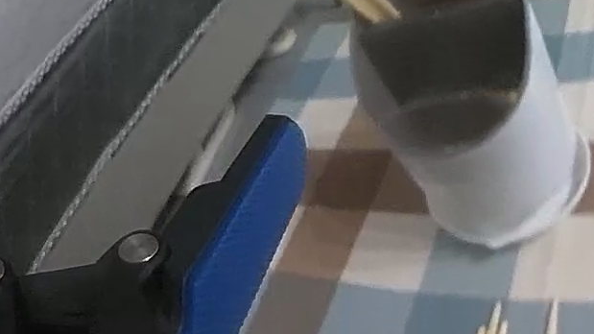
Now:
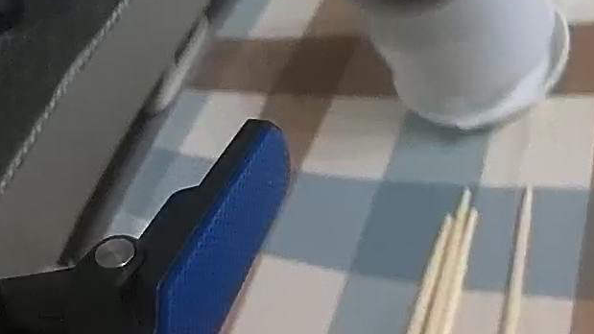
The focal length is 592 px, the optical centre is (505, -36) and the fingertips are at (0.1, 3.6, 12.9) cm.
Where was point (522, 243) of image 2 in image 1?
out of view
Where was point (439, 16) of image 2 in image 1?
[469, 155]
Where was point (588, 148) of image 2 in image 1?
out of view
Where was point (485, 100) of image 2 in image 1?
[512, 220]
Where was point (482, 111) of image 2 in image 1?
[510, 231]
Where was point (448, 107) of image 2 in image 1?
[478, 228]
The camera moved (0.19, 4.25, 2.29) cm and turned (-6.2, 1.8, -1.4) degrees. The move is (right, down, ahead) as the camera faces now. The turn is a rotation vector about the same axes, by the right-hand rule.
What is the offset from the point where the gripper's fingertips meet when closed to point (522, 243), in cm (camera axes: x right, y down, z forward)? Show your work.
Match in image 1: out of view, so can't triangulate
Depth ≈ 27.6 cm
Right of the camera ≈ 0.8 cm
Down from the camera ≈ 14.1 cm
Offset = (right, down, depth) - fingertips = (0.8, 14.1, 27.6) - (0.1, 3.6, 12.9) = (0.7, 10.5, 14.7) cm
Would the fingertips close on that exact spot? no
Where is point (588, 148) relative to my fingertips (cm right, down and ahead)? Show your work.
Match in image 1: out of view, so can't triangulate
Depth ≈ 31.4 cm
Right of the camera ≈ 4.6 cm
Down from the camera ≈ 10.1 cm
Offset = (right, down, depth) - fingertips = (4.6, 10.1, 31.4) - (0.1, 3.6, 12.9) = (4.5, 6.5, 18.5) cm
Would the fingertips close on that exact spot? no
